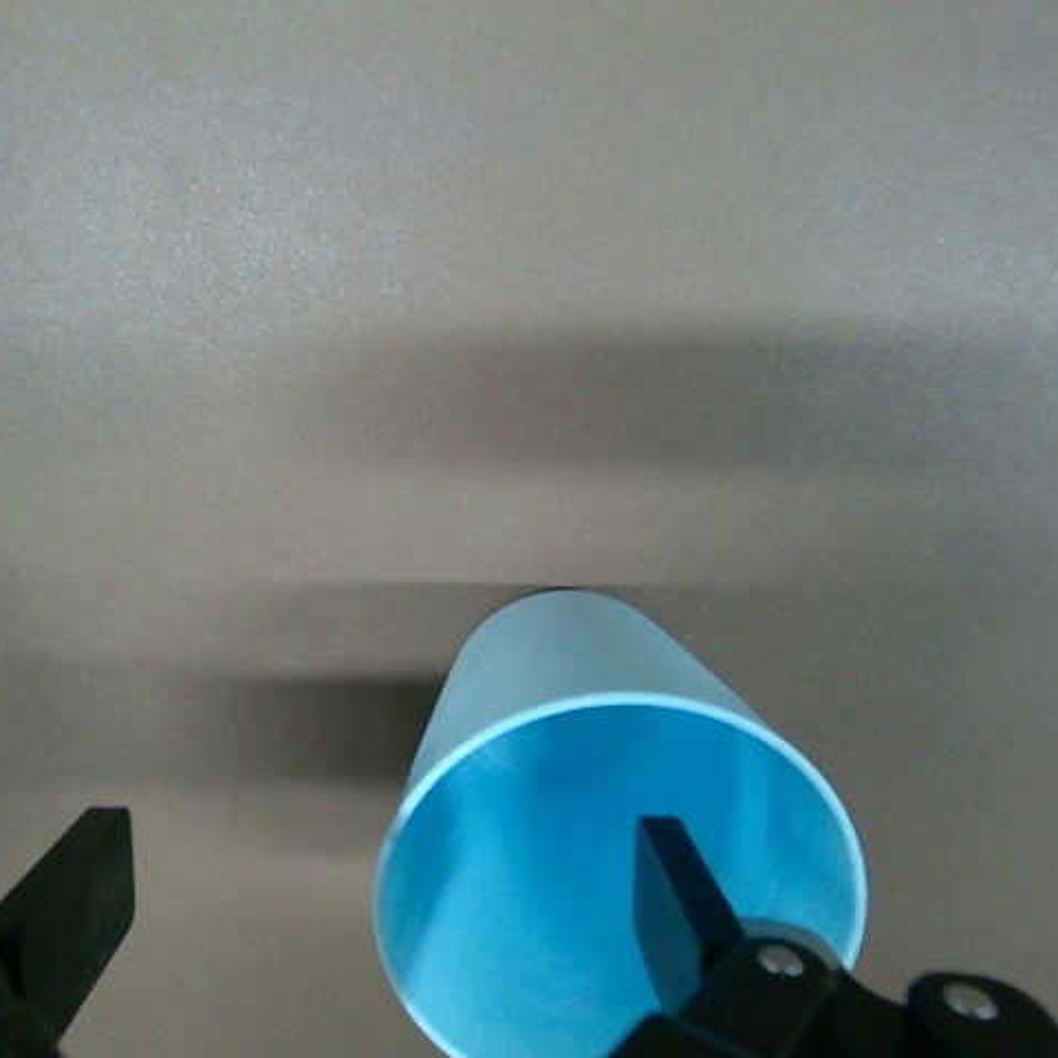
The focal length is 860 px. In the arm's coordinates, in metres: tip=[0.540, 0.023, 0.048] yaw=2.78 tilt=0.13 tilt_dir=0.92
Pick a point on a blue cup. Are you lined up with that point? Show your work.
Blue cup: at (479, 924)
Going straight down, the gripper lands at: (385, 861)
Error right in the image ≈ 0.018 m
Error up in the image ≈ -0.014 m
Image right, in the arm's axes = (cos(yaw), sin(yaw)) = (cos(2.78), sin(2.78)) = (-0.935, 0.354)
Image up, in the arm's axes = (-sin(yaw), cos(yaw)) = (-0.354, -0.935)
Move = error right × image right + error up × image up = 0.018 × (-0.935, 0.354) + (-0.014) × (-0.354, -0.935) = (-0.012, 0.019) m
Target = tip + move = (0.540, 0.023) + (-0.012, 0.019) = (0.528, 0.042) m
Distance to move = √((-0.012)² + 0.019²) = 0.022 m
Lined up (within 0.02 m)? 0.022 ≥ 0.02, so no
